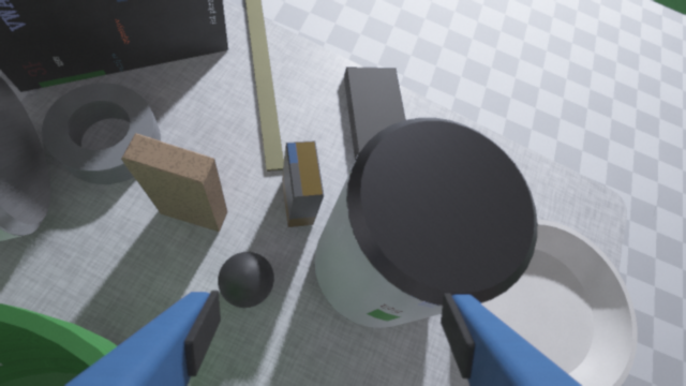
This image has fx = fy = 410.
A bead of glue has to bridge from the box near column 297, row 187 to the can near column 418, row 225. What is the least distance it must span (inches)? 0.3
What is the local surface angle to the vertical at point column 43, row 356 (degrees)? 22
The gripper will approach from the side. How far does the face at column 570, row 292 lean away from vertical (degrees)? 90
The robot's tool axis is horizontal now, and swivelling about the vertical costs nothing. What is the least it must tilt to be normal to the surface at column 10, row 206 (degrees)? 0
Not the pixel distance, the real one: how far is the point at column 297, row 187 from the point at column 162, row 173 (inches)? 2.4
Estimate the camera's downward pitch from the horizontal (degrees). 66
